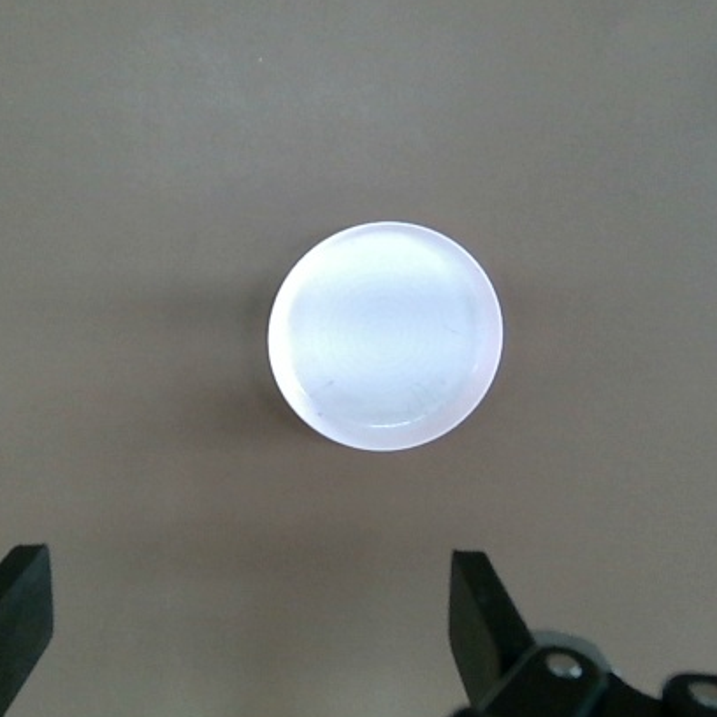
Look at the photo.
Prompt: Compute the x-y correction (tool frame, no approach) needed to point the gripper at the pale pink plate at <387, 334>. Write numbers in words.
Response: Three inches to the right and zero inches up

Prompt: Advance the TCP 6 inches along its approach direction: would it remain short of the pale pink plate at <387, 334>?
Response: Yes

